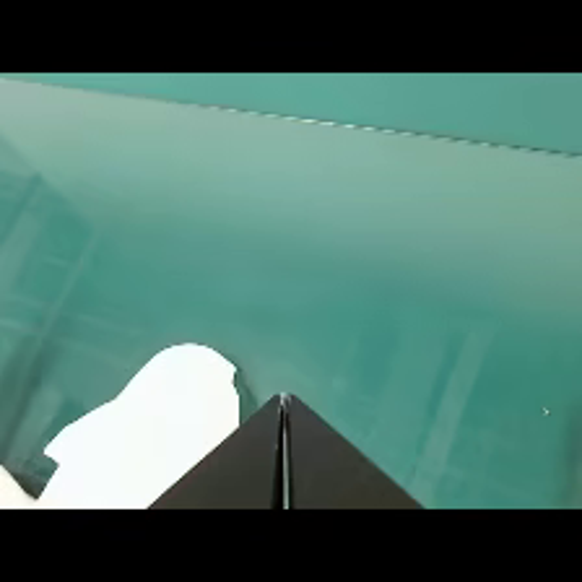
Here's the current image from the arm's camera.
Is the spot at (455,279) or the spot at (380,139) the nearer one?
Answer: The spot at (455,279).
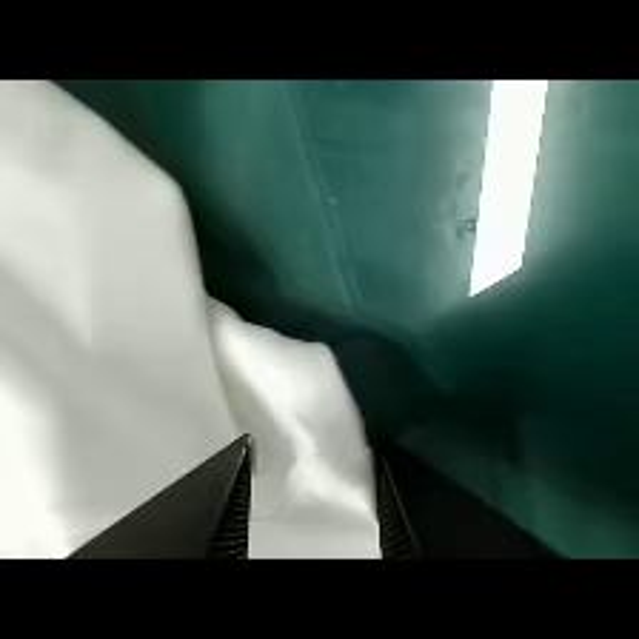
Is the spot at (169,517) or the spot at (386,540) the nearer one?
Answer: The spot at (169,517).
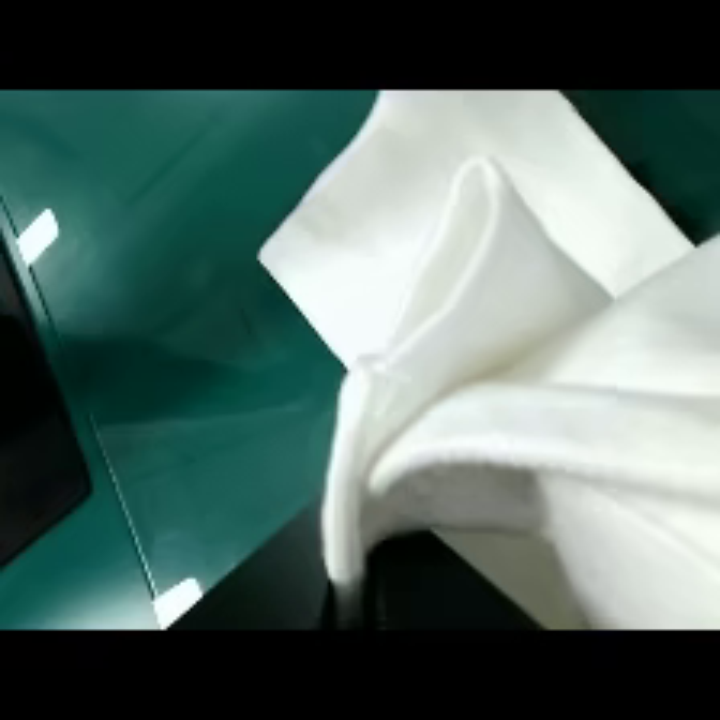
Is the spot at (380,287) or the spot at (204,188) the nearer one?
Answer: The spot at (380,287).
